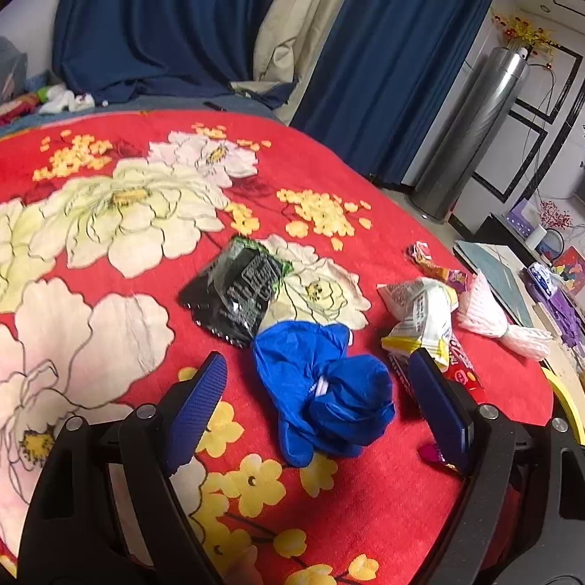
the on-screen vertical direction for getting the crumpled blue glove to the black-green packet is up
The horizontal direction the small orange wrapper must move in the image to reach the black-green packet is left.
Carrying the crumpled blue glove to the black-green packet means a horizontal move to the left in the frame.
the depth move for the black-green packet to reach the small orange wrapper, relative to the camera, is farther
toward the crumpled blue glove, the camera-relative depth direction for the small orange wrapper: closer
